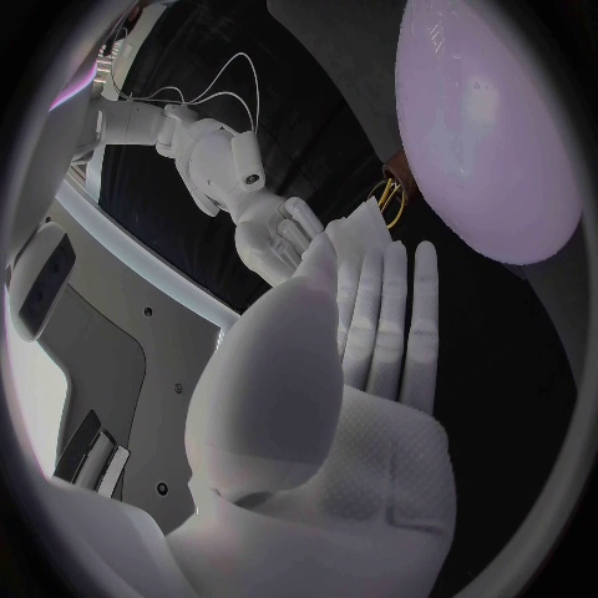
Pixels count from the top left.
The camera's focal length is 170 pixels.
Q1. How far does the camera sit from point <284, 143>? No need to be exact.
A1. 85 cm from the camera.

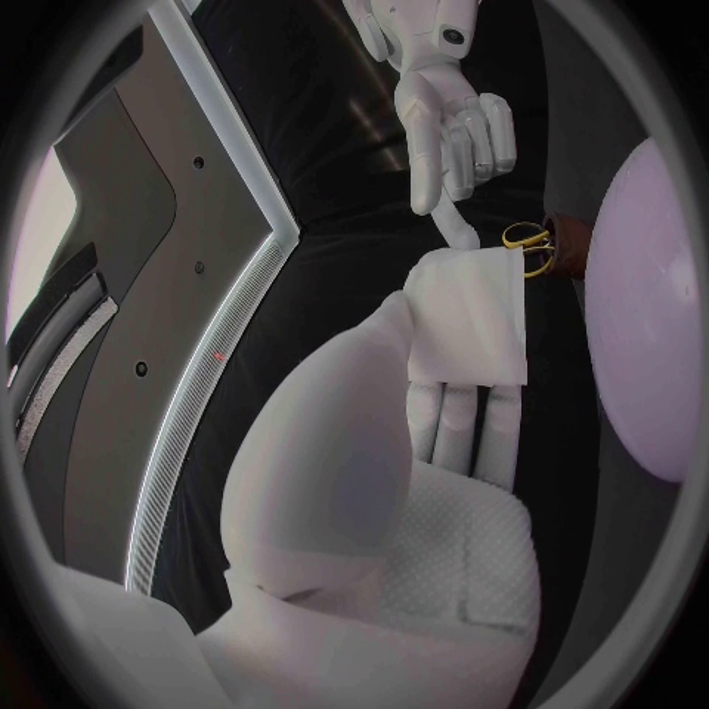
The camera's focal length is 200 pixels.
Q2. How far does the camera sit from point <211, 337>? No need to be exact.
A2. 118 cm from the camera.

